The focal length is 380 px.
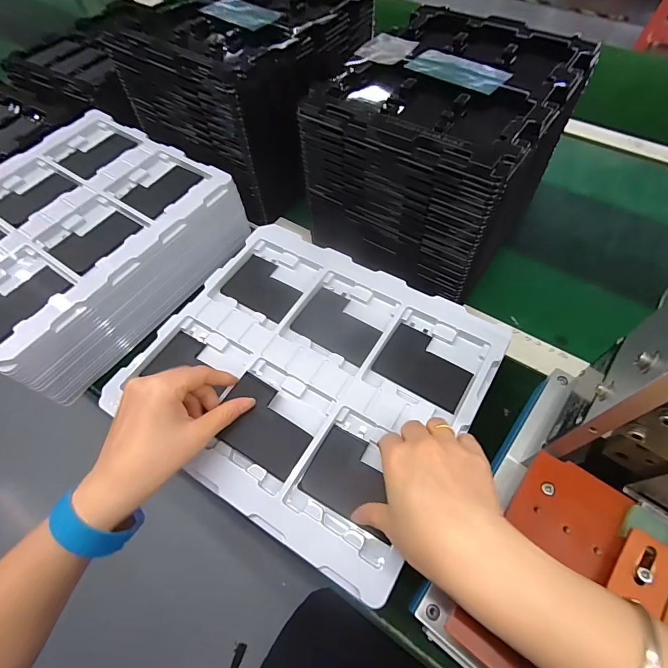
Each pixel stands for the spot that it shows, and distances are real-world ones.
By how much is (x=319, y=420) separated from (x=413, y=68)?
1.236 ft

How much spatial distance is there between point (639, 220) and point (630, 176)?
0.088 m

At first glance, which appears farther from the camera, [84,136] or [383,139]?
[84,136]

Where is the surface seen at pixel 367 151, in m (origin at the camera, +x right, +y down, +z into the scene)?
(0.032, -0.173, 0.371)

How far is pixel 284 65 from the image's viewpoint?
1.460 ft

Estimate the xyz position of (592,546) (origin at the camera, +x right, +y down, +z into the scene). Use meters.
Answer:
(0.167, 0.137, 0.238)

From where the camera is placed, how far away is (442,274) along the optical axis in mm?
425

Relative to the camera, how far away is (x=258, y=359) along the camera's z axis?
0.384m

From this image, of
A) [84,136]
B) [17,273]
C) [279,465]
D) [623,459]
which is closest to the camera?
[623,459]

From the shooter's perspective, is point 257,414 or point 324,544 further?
point 257,414

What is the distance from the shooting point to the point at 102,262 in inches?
16.52

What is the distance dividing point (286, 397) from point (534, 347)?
0.951 feet

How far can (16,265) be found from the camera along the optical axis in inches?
16.84

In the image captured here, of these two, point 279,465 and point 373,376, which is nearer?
point 279,465

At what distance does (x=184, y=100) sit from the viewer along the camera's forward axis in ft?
1.529

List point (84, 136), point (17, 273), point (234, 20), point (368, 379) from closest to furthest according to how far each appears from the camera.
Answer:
point (368, 379) < point (17, 273) < point (234, 20) < point (84, 136)

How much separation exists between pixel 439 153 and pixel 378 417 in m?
0.237

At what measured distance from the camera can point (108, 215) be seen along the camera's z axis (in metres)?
0.463

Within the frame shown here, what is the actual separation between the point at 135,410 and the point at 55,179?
392 mm

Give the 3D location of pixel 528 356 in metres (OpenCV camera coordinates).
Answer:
(0.222, 0.027, 0.431)

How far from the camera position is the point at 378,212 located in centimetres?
41.7

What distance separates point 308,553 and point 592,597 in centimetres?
19.0

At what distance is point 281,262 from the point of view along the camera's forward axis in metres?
0.457
